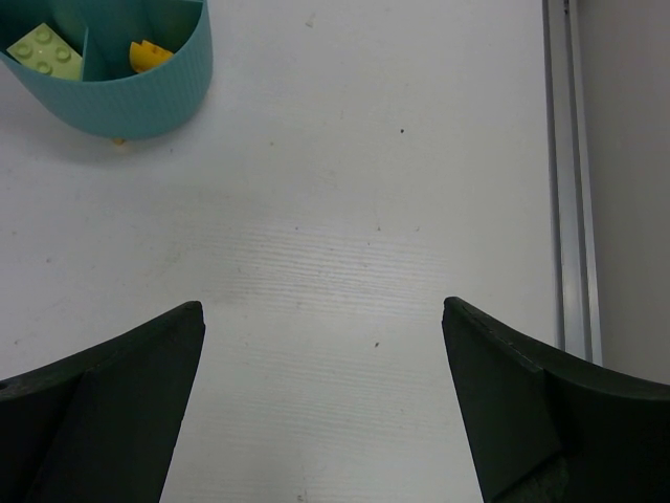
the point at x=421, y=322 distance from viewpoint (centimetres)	36.1
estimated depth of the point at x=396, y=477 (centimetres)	32.6
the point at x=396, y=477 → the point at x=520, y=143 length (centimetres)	34.2
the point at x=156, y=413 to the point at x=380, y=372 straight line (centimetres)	25.5
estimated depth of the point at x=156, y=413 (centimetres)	11.0
